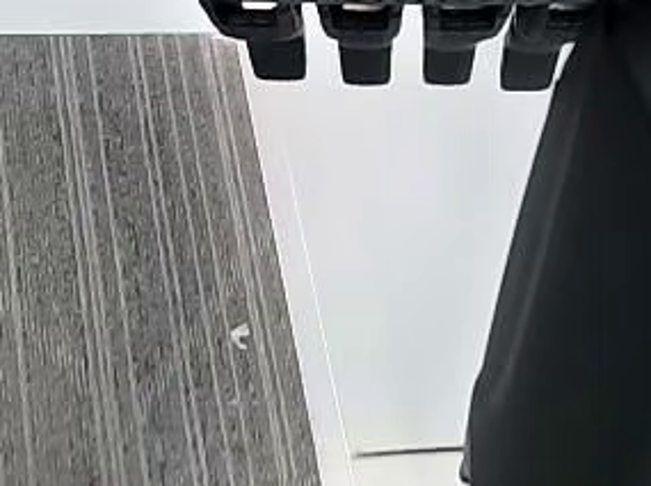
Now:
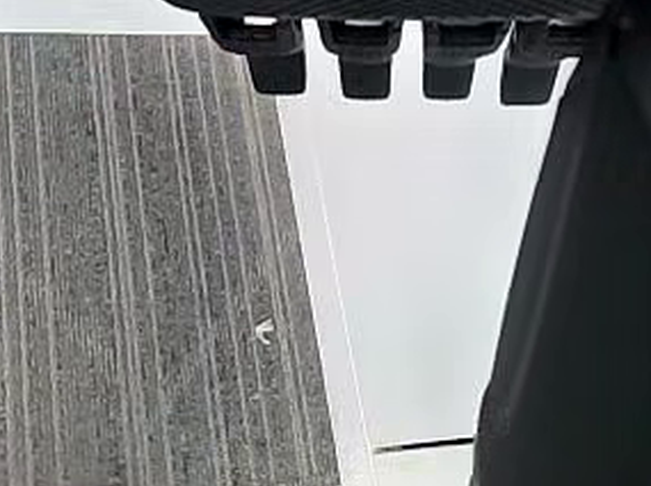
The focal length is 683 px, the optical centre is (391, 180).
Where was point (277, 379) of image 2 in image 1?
[254, 384]
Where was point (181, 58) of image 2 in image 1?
[149, 57]
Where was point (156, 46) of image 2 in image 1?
[122, 46]
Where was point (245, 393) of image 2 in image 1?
[222, 399]
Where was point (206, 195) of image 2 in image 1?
[177, 197]
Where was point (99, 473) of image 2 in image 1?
[73, 485]
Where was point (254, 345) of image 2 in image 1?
[230, 350]
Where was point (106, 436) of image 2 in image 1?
[79, 448]
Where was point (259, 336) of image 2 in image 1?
[235, 341]
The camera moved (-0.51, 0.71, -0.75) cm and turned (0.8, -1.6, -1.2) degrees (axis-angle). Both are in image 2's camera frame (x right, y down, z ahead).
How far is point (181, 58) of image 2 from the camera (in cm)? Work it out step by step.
In image 1: (149, 57)
Lens distortion: small
With the camera's turn undone = (149, 57) rotated by (-0.8, 1.6, 1.2) degrees = (173, 63)
Shift in x = 173 − 181 = -8 px, too small to triangulate
Depth by eye ≈ 67.5 cm
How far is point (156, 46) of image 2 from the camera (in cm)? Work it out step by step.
In image 1: (122, 46)
Lens distortion: small
With the camera's turn undone = (122, 46) rotated by (-0.8, 1.6, 1.2) degrees = (147, 52)
Shift in x = 147 − 156 = -9 px, too small to triangulate
Depth by eye ≈ 67.0 cm
